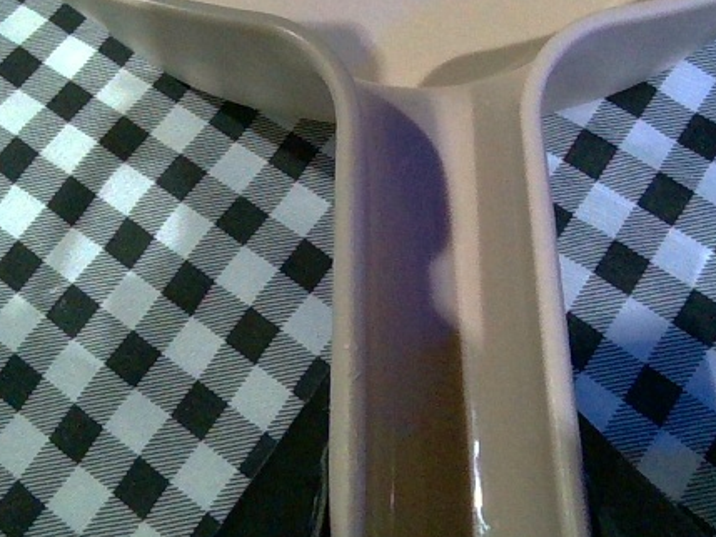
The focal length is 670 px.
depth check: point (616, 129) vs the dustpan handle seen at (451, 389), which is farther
That would be point (616, 129).
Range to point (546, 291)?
Approximately 8.2 cm.
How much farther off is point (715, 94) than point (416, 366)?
Point (715, 94) sits 6.5 cm further back.
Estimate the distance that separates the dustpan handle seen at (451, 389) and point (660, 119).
Best guess: 10.5 cm.
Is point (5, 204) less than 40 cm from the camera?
yep
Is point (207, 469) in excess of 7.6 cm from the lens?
yep
